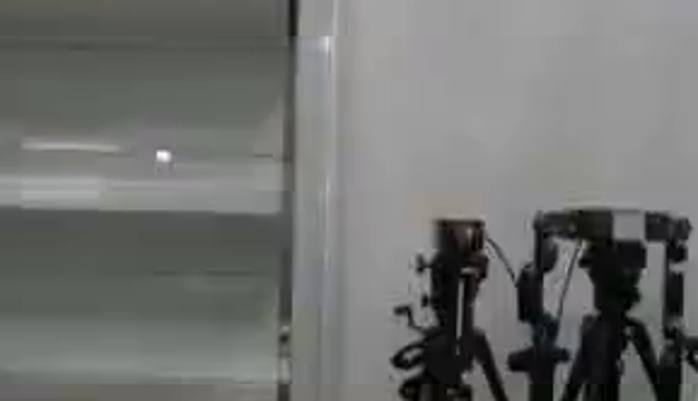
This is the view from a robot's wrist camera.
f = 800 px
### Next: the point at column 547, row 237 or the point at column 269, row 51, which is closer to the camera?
That would be the point at column 547, row 237.

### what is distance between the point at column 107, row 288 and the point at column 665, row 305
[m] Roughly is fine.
It's about 1.0 m.

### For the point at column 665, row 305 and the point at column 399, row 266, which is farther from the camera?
Farther: the point at column 399, row 266

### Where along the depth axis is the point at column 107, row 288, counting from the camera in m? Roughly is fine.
The depth is 1.5 m.

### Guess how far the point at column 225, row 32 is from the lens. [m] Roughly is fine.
It's about 1.6 m away.

